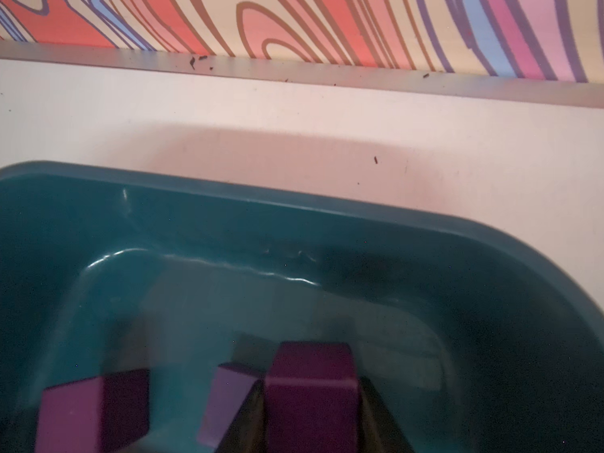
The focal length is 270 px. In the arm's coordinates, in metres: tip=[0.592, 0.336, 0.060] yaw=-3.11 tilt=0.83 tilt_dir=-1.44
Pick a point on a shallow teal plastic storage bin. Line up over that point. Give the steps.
Shallow teal plastic storage bin: pixel (480, 233)
Going straight down, the gripper lands at: (311, 394)
Offset right in the picture ~ 0.051 m
Offset up in the picture ~ 0.043 m
Picture right, in the arm's axes = (cos(yaw), sin(yaw)) = (cos(-3.11), sin(-3.11)) = (-1.000, -0.032)
Picture up, in the arm's axes = (-sin(yaw), cos(yaw)) = (0.032, -1.000)
Move = offset right * picture right + offset up * picture up = 0.051 * (-1.000, -0.032) + 0.043 * (0.032, -1.000) = (-0.050, -0.045) m
New position = tip + move = (0.592, 0.336) + (-0.050, -0.045) = (0.542, 0.291) m
Distance to move = sqrt((-0.050)**2 + (-0.045)**2) = 0.067 m
Lined up before moving (within 0.02 m)? 0.067 >= 0.02, so no
